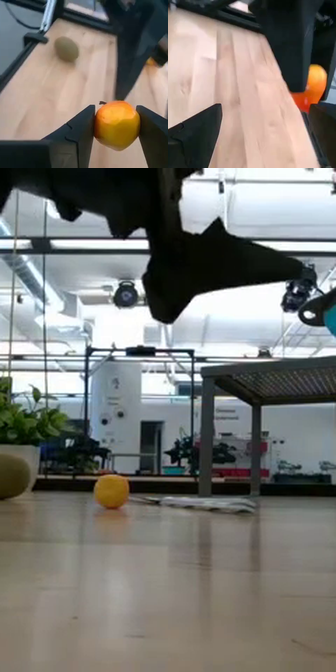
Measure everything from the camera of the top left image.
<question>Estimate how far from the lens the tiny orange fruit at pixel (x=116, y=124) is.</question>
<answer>8 cm</answer>
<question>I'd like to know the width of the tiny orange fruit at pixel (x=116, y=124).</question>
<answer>3 cm</answer>
